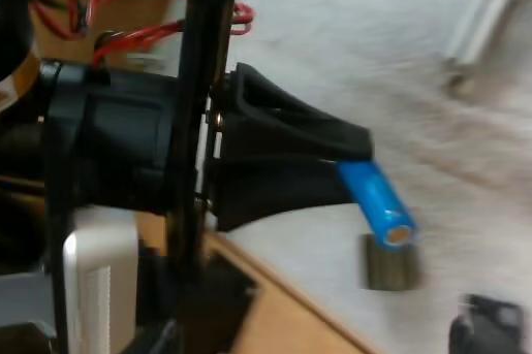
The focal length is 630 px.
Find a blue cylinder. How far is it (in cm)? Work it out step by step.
Location: (386, 215)
Opposite edges: (356, 161), (402, 244)
Apparent span = sqrt((402 - 356)**2 + (244 - 161)**2) = 95 px
True span ~ 4.4 cm
Distance from the camera = focal length * true span / apparent span = 630 * 4.4 / 95 = 29.2 cm
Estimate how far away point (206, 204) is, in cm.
28.8
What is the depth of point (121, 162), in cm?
24.9
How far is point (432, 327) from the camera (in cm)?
47.0
